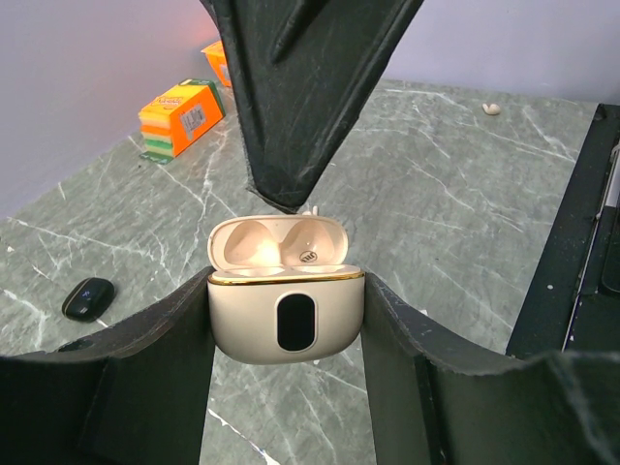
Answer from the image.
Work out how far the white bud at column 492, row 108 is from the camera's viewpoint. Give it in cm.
55.3
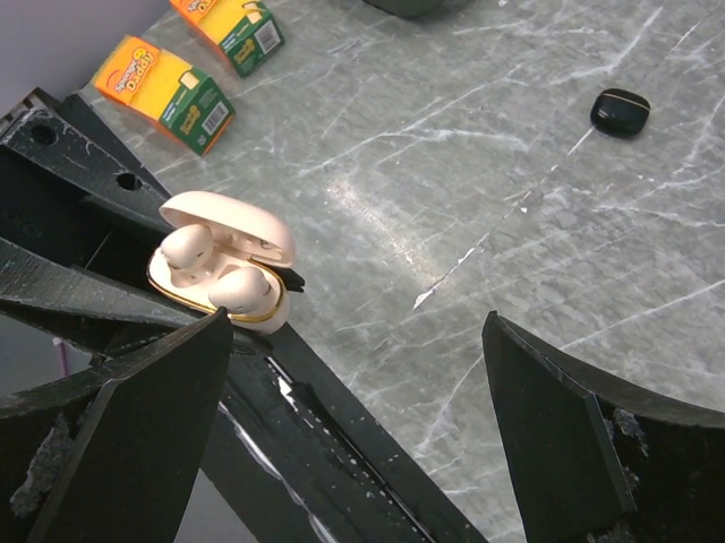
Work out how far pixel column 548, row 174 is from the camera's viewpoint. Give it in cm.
46.2
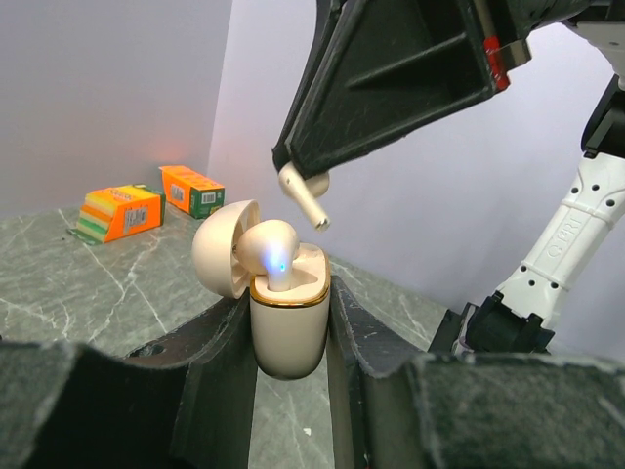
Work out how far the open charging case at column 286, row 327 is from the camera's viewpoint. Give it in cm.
10.1
